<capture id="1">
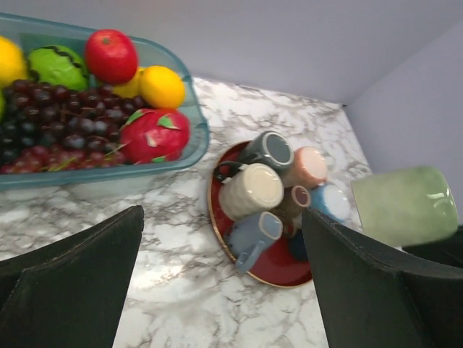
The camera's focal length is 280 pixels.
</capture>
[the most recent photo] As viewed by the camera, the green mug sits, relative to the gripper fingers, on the right.
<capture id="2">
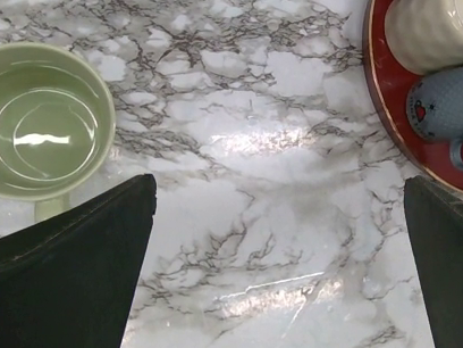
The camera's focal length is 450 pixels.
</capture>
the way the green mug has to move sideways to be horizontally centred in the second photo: right.
